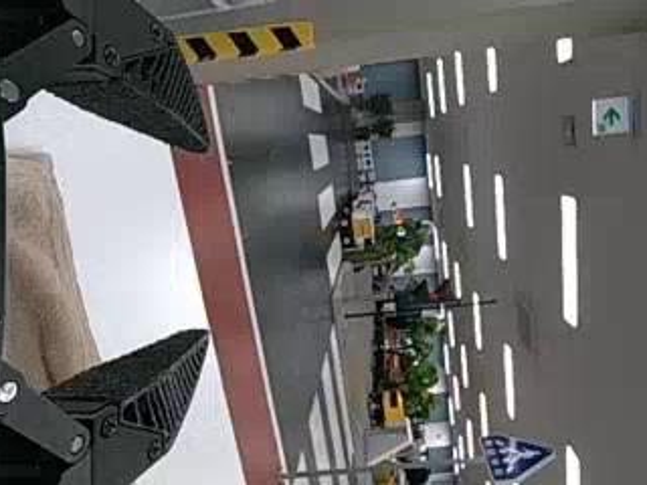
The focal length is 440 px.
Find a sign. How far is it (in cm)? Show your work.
Location: (516, 457)
Opposite edges: (486, 459), (552, 459)
Apparent span = 552 - 486 = 66 px
Real span ≈ 45.6 cm
Depth = focal length × real span / apparent span = 440 × 45.6 / 66 = 304.0 cm
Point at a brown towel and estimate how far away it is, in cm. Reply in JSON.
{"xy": [45, 296], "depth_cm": 25.1}
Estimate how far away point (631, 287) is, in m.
3.12
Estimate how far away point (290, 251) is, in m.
4.54
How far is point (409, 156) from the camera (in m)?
11.88
